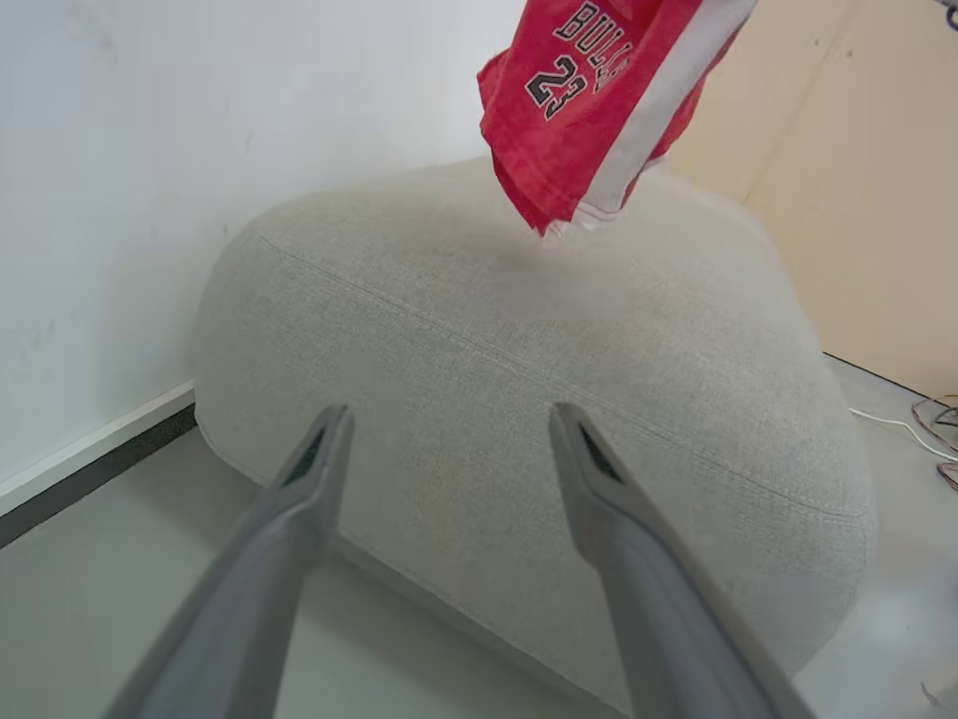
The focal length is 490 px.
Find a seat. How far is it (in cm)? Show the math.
Location: (497, 330)
Endpoints: (259, 217), (867, 576)
Apparent size = sqrt((867 - 259)**2 + (576 - 217)**2) = 706 px
Actual size ~ 51.4 cm
Depth = focal length * actual size / apparent size = 490 * 51.4 / 706 = 35.7 cm
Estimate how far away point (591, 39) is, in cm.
28.3
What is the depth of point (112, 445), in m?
0.510
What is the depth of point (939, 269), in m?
1.236
